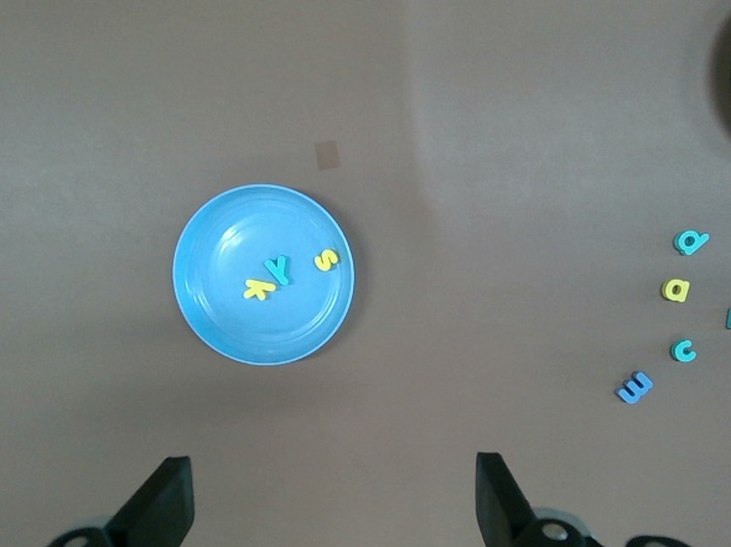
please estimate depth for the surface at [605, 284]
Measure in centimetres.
54.0 centimetres
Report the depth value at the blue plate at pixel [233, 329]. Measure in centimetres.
54.6 centimetres
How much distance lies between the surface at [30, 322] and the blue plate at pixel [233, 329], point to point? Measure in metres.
0.243 metres
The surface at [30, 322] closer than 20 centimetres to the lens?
No
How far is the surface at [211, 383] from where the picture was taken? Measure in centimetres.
56.0 centimetres
